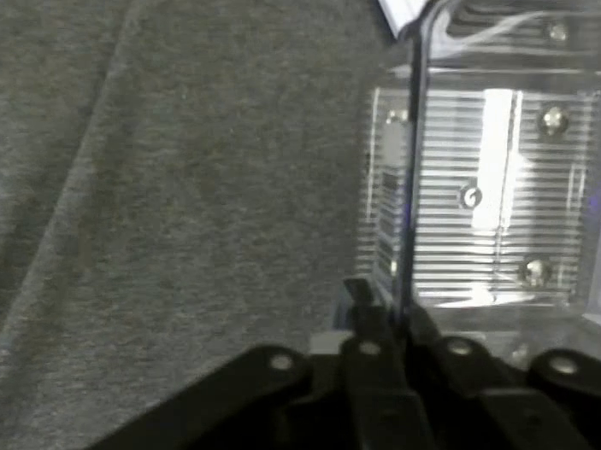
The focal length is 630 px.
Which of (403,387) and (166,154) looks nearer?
(403,387)

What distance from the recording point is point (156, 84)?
287mm

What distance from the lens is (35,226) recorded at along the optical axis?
264 millimetres

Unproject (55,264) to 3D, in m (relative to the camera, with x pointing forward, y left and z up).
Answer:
(0.262, 0.105, -0.017)

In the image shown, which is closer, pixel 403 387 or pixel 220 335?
pixel 403 387

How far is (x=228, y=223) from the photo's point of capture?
0.284 metres

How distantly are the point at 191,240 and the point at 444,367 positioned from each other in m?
0.176

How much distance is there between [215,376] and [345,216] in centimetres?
19.0

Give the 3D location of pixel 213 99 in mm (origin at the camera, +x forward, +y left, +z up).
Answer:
(292, 41, 58)

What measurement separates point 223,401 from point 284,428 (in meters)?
0.017

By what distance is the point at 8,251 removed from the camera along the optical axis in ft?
0.852

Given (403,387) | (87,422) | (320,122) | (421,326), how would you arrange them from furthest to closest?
(320,122), (87,422), (421,326), (403,387)

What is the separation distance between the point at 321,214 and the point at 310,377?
179mm

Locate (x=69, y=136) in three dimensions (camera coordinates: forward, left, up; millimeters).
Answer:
(274, 102, 39)

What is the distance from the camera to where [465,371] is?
0.395ft

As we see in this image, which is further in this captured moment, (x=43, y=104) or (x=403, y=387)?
(x=43, y=104)

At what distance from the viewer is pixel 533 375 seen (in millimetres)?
122

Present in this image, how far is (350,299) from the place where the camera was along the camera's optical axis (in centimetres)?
16.1

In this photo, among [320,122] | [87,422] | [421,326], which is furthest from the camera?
[320,122]

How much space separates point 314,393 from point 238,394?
0.018 metres

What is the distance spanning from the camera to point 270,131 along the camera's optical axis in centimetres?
29.6

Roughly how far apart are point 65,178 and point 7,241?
36mm

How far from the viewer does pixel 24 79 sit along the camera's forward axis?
273 mm
